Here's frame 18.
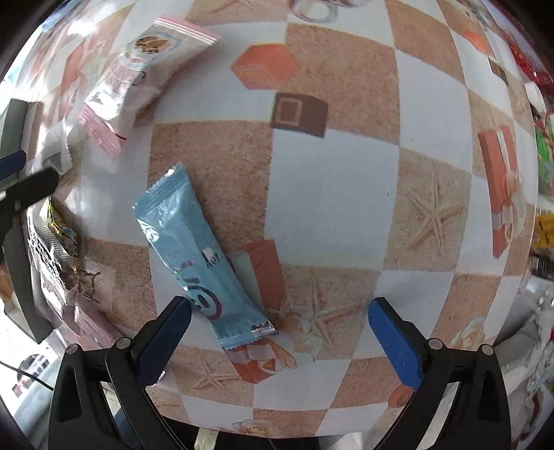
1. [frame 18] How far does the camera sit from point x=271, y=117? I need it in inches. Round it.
About 4 inches.
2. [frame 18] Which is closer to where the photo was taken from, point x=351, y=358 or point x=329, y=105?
Point x=329, y=105.
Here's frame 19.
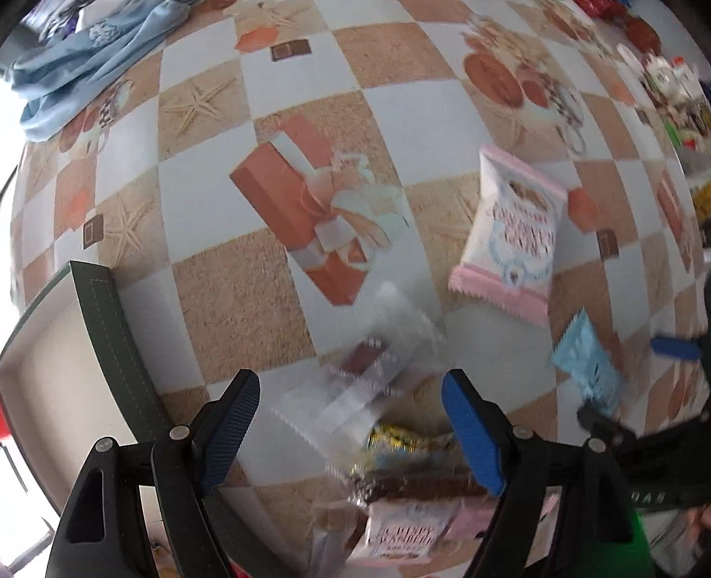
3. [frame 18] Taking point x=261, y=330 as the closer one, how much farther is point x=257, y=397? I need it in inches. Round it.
About 1 inch.
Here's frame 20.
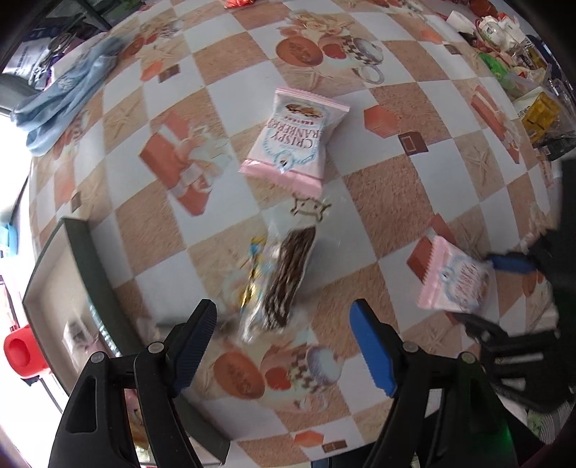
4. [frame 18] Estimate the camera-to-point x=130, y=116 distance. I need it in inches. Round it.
About 3 inches.
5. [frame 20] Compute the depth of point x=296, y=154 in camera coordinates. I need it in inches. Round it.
About 5 inches.
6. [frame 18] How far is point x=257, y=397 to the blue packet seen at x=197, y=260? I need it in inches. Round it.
About 5 inches.
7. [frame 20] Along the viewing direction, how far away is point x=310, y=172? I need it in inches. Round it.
About 5 inches.
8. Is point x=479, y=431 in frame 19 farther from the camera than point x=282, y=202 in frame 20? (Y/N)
N.
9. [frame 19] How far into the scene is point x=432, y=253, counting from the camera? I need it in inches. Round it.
About 5 inches.
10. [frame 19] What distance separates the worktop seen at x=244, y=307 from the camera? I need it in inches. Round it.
About 5 inches.
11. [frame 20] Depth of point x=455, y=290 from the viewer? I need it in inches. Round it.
About 5 inches.
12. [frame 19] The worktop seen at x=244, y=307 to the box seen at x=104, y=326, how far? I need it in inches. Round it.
About 4 inches.
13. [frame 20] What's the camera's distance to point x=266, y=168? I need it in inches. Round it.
About 5 inches.
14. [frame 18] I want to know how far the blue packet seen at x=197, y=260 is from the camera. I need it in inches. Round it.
About 4 inches.
